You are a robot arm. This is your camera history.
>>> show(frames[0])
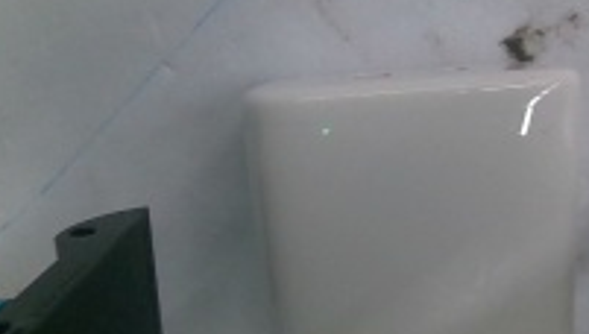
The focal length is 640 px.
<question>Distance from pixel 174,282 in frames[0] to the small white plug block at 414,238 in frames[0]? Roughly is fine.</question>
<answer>5 cm.</answer>
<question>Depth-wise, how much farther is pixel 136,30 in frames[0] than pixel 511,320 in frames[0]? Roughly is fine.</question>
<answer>2 cm.</answer>
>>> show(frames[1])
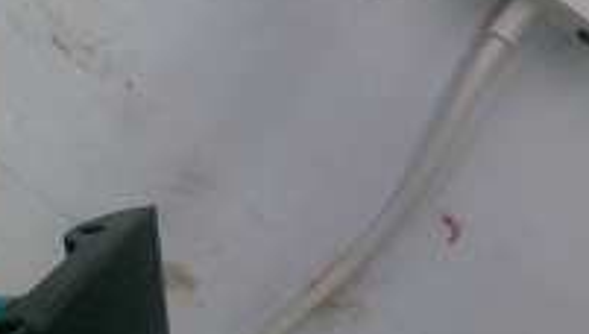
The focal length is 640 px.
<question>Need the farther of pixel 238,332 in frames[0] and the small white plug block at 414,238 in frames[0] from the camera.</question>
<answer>Pixel 238,332 in frames[0].</answer>
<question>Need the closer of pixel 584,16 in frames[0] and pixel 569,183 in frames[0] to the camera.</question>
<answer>Pixel 569,183 in frames[0].</answer>
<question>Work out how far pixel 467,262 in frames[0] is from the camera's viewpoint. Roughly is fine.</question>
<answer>9 cm.</answer>
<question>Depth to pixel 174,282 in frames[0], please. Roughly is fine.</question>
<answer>12 cm.</answer>
